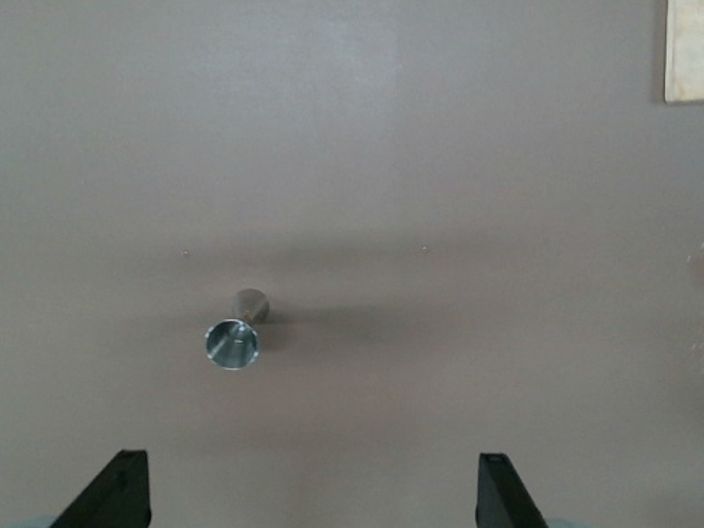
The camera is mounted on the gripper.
The lateral move that lines the hand up with the small metal jigger at (x=233, y=340) is 3.8 inches left.
The fingertips would come level with the small metal jigger at (x=233, y=340) after a forward move of 13.3 inches.
